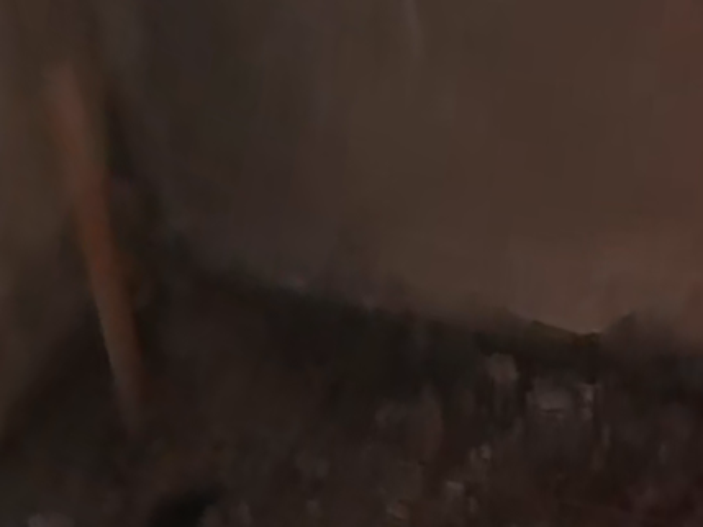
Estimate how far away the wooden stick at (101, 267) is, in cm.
86.1
